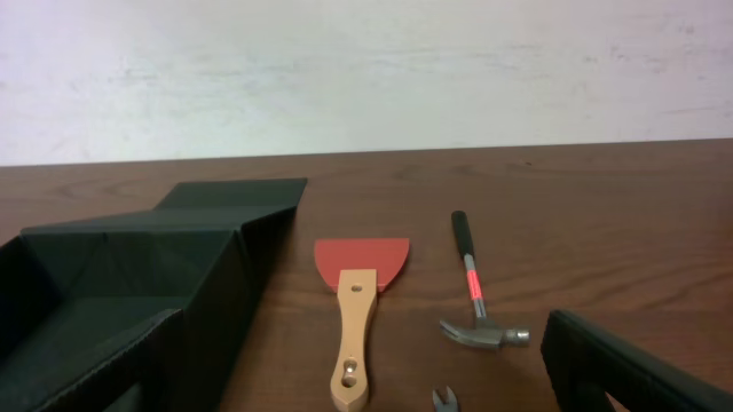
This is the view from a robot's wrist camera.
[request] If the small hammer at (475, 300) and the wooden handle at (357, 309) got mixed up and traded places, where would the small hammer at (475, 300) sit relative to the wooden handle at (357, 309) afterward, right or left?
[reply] Left.
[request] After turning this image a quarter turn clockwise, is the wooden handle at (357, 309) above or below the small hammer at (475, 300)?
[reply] Above.
